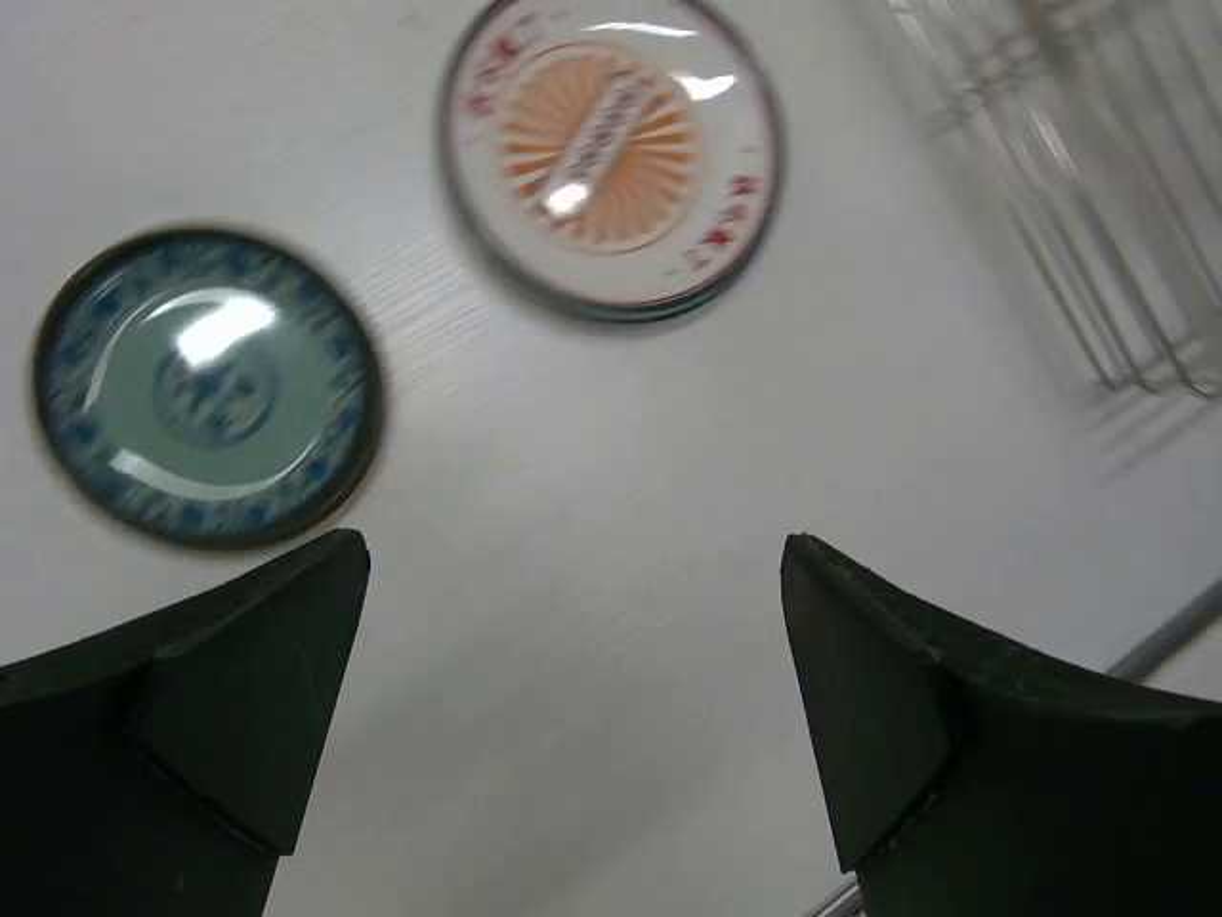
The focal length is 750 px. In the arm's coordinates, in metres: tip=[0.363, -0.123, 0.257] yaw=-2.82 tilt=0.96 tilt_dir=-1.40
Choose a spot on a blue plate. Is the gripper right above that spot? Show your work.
Blue plate: pixel (210, 381)
Spot straight below the gripper: (490, 524)
Gap right in the image ≈ -0.134 m
Gap up in the image ≈ 0.068 m
Image right, in the arm's axes = (cos(yaw), sin(yaw)) = (cos(-2.82), sin(-2.82)) = (-0.949, -0.316)
Image up, in the arm's axes = (-sin(yaw), cos(yaw)) = (0.316, -0.949)
Move = gap right × image right + gap up × image up = -0.134 × (-0.949, -0.316) + 0.068 × (0.316, -0.949) = (0.149, -0.022) m
Goal = tip + move = (0.363, -0.123) + (0.149, -0.022) = (0.512, -0.145) m
Length of the move = √(0.149² + (-0.022)²) = 0.151 m
Lined up (within 0.02 m)? 0.151 ≥ 0.02, so no
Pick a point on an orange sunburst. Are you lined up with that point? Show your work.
Orange sunburst: pixel (646, 190)
Spot straight below the gripper: (490, 524)
Gap right in the image ≈ 0.078 m
Gap up in the image ≈ 0.175 m
Image right, in the arm's axes = (cos(yaw), sin(yaw)) = (cos(-2.82), sin(-2.82)) = (-0.949, -0.316)
Image up, in the arm's axes = (-sin(yaw), cos(yaw)) = (0.316, -0.949)
Move = gap right × image right + gap up × image up = 0.078 × (-0.949, -0.316) + 0.175 × (0.316, -0.949) = (-0.019, -0.191) m
Goal = tip + move = (0.363, -0.123) + (-0.019, -0.191) = (0.344, -0.314) m
Length of the move = √((-0.019)² + (-0.191)²) = 0.192 m
Lined up (within 0.02 m)? 0.192 ≥ 0.02, so no
